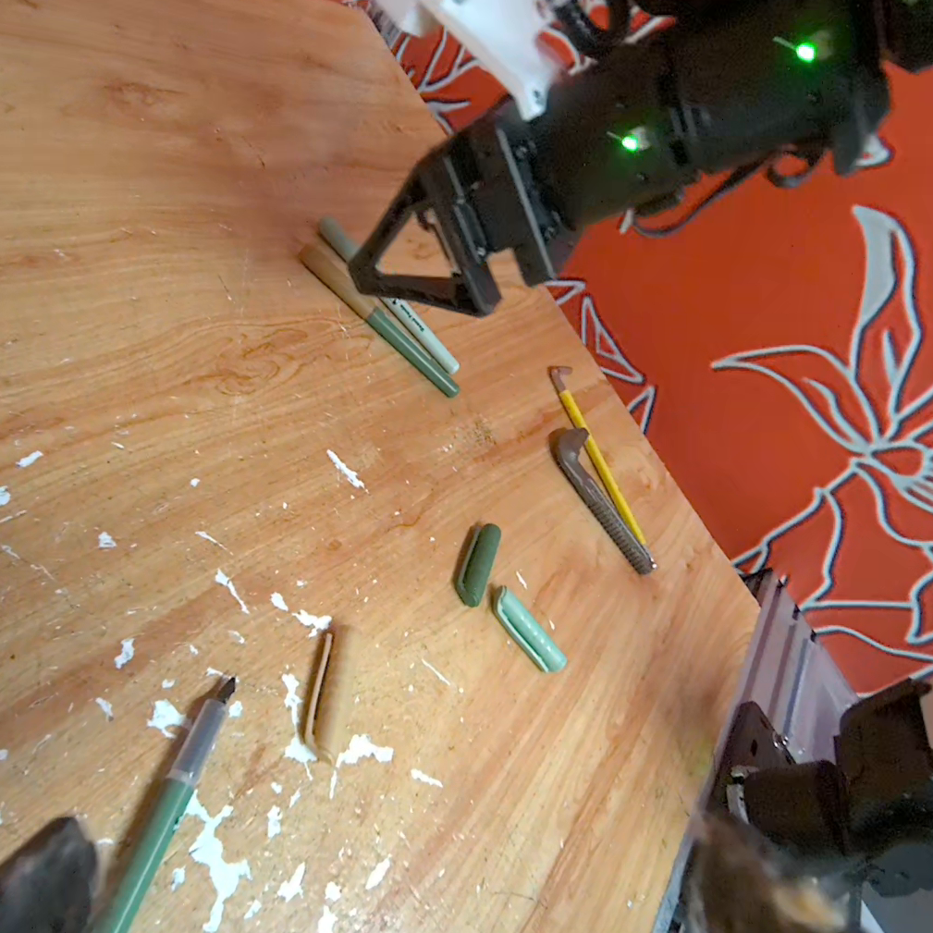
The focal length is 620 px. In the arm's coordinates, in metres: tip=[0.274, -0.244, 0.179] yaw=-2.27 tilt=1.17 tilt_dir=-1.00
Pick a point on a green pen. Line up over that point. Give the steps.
Green pen: at (107, 931)
Where the gripper would land: (98, 916)
Offset right in the image ≈ 0.002 m
Offset up in the image ≈ -0.004 m
Image right, in the arm's axes = (cos(yaw), sin(yaw)) = (cos(-2.27), sin(-2.27)) = (-0.644, -0.765)
Image up, in the arm's axes = (-sin(yaw), cos(yaw)) = (0.765, -0.644)
Move = offset right × image right + offset up × image up = 0.002 × (-0.644, -0.765) + (-0.004) × (0.765, -0.644) = (-0.004, 0.001) m
Target = tip + move = (0.274, -0.244) + (-0.004, 0.001) = (0.270, -0.243) m
Length of the move = √((-0.004)² + 0.001²) = 0.004 m
Lined up to begin with (within 0.02 m)? 0.004 < 0.02, so yes
